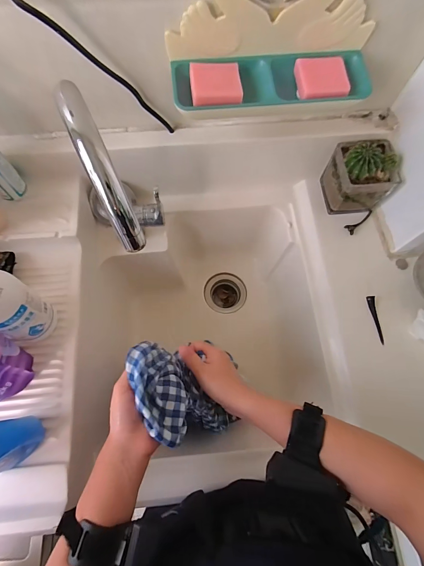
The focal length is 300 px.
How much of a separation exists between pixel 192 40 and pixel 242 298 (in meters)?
0.531

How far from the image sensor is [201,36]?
1.313 ft

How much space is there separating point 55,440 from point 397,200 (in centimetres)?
69.6

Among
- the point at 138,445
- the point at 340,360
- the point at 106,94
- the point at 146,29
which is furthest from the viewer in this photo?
the point at 340,360

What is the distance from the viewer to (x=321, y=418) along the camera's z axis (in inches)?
13.49

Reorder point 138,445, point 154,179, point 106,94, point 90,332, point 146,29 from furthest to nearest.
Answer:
point 90,332, point 154,179, point 106,94, point 146,29, point 138,445

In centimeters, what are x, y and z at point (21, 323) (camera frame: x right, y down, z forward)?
(-25.1, 5.4, 37.8)

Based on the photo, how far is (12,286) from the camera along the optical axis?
35.4 centimetres

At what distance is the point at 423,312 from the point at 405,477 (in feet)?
1.040

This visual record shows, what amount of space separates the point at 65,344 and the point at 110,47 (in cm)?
42.3

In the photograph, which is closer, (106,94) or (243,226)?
(106,94)

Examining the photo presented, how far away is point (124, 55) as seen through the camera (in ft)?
1.353

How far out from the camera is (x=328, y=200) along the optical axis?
1.977 feet

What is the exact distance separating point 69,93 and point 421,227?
0.544 meters

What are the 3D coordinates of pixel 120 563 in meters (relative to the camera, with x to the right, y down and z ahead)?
(-0.091, 0.279, 0.277)

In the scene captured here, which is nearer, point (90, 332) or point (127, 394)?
point (127, 394)

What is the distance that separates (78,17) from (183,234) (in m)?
0.406

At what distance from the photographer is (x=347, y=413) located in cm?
49.4

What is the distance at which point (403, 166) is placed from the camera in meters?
0.550

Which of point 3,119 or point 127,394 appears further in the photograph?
point 3,119

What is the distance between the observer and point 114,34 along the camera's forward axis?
388mm

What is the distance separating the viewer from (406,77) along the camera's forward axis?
0.504 meters

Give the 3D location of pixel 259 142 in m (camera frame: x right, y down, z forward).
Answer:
(0.090, -0.267, 0.583)
